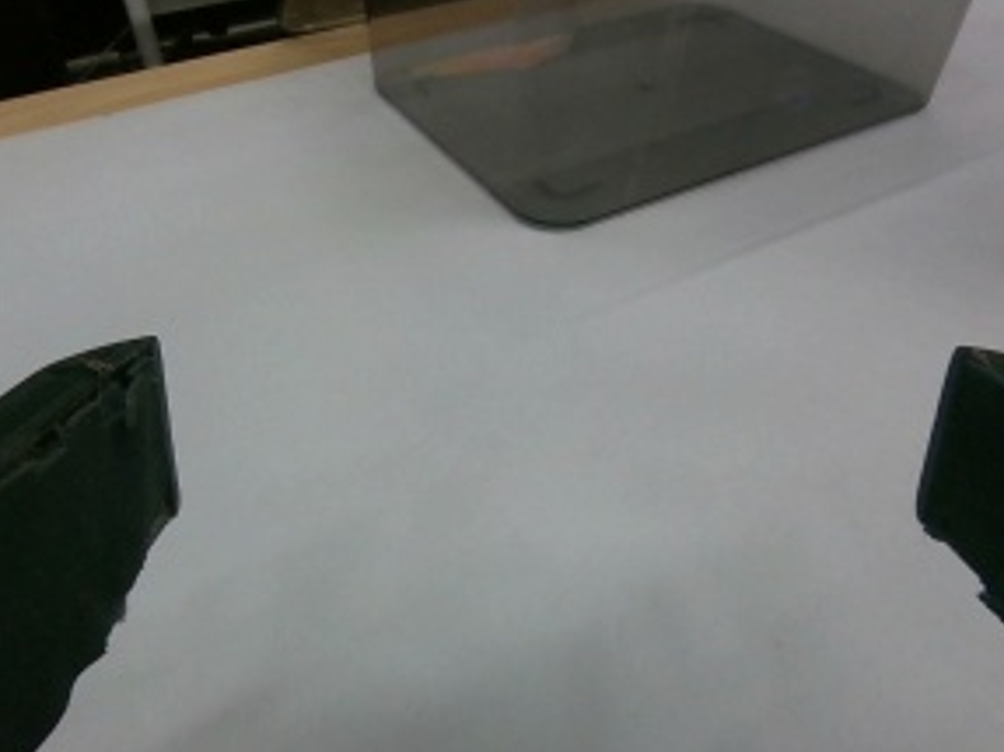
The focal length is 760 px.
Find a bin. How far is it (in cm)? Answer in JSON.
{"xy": [680, 82], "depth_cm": 26.3}
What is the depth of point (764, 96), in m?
0.288
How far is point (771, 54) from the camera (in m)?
0.277
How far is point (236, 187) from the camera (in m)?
0.310
